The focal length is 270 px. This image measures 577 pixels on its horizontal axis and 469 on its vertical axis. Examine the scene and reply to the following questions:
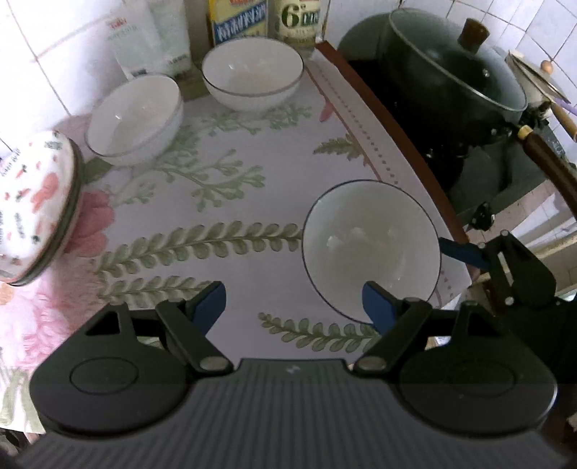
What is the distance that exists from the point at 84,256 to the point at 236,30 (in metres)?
0.328

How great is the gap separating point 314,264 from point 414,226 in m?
0.095

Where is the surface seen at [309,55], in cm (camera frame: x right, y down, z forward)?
(2.9, -26.2, 36.0)

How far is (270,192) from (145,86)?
20.2 cm

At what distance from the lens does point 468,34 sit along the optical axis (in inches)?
9.72

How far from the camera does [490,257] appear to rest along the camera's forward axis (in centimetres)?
18.1

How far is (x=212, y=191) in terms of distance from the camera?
27.1 cm

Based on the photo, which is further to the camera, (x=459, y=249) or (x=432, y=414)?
(x=459, y=249)

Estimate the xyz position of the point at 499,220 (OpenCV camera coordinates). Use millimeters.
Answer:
(415, -5, 415)

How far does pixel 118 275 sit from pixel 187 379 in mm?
230

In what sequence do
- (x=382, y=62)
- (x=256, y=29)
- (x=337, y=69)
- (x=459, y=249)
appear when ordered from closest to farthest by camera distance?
(x=459, y=249), (x=256, y=29), (x=382, y=62), (x=337, y=69)

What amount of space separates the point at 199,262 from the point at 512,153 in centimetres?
72.0

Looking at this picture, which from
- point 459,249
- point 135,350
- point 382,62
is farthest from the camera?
point 382,62

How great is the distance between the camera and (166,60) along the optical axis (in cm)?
28.1

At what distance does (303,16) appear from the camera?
28.6 cm

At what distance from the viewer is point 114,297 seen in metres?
0.219

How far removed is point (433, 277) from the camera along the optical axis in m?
0.194

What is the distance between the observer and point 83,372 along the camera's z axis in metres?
0.044

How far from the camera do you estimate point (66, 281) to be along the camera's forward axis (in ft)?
0.709

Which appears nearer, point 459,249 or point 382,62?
point 459,249

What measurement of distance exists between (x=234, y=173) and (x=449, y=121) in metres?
0.287

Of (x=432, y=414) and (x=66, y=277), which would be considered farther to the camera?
(x=66, y=277)

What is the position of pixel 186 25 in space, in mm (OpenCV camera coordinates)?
(-138, -261, 264)
